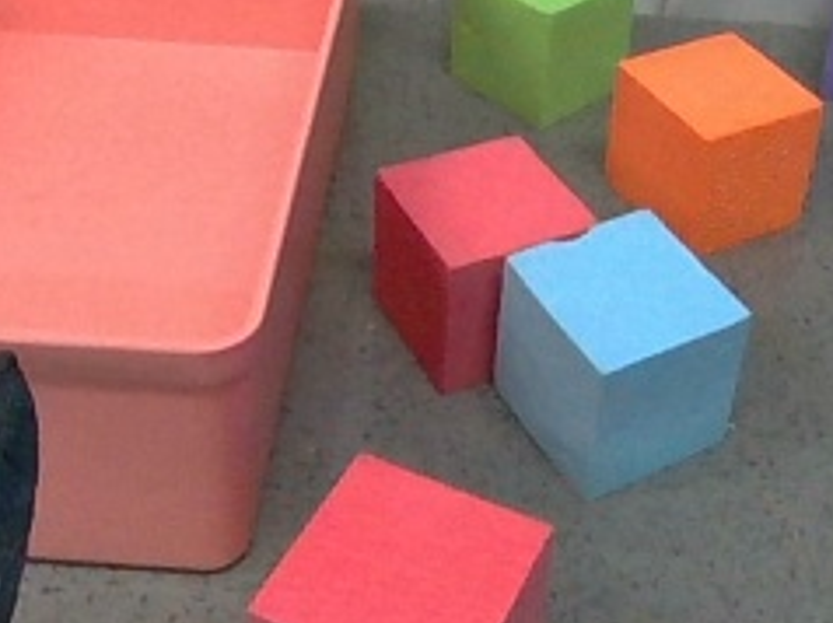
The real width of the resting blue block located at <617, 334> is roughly 8.5 centimetres.
